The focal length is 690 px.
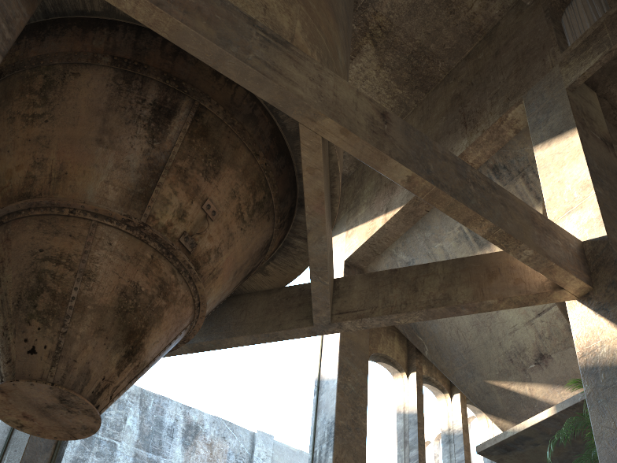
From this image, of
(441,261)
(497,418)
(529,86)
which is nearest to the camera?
(441,261)

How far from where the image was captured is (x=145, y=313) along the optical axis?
5.36 metres

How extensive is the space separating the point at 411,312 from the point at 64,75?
3860 millimetres

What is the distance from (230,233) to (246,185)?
444 millimetres

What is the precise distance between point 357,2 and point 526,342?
574 cm

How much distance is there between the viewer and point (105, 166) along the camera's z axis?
5.43 metres

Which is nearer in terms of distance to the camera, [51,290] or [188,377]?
[51,290]

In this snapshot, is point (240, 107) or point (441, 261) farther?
point (441, 261)

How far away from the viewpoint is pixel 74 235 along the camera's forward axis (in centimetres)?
522

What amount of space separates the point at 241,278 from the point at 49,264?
2.01 meters

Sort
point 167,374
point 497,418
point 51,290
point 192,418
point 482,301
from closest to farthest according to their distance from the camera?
point 51,290
point 482,301
point 497,418
point 167,374
point 192,418

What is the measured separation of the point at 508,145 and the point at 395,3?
2.92 m

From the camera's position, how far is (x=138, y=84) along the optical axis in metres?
5.70

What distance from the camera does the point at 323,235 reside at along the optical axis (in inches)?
252

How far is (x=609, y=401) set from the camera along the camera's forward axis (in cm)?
578

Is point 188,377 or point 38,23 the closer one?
point 38,23

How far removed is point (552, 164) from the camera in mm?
8168

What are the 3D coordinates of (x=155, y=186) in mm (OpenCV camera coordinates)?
(-1198, -346, 5533)

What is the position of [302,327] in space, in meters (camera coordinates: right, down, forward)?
(-0.06, 1.02, 7.36)

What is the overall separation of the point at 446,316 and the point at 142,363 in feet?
10.4

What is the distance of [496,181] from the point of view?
1011 cm

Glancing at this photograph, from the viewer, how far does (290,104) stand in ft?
18.0

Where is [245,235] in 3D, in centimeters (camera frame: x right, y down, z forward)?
(-57, 4, 627)
